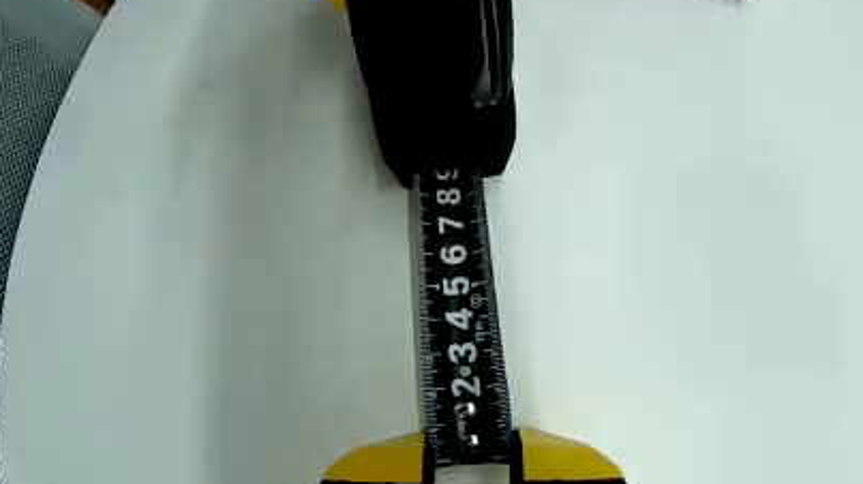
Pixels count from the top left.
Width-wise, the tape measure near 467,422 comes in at 0.9 inches.
